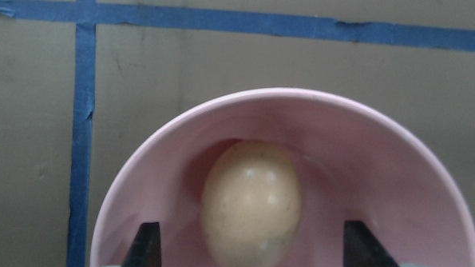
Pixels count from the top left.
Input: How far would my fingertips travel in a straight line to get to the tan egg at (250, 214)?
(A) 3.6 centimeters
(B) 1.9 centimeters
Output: B
